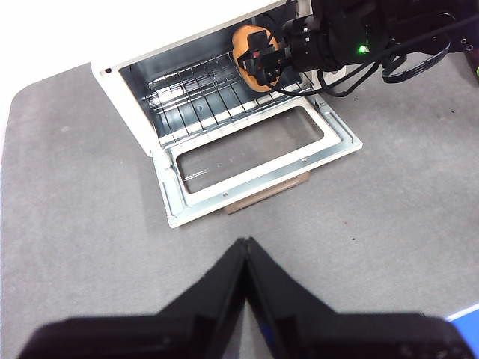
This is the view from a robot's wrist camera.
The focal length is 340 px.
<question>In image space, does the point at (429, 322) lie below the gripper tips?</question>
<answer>Yes.</answer>
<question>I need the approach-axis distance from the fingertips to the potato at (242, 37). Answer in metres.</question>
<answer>Still 0.432 m.</answer>
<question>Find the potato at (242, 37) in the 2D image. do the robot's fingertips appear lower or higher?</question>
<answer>The robot's fingertips are lower in the 2D image.</answer>
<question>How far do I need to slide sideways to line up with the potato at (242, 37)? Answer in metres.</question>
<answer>I'd say 0.006 m to the left.</answer>
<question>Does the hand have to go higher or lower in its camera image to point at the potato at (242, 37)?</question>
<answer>Looks like up.</answer>
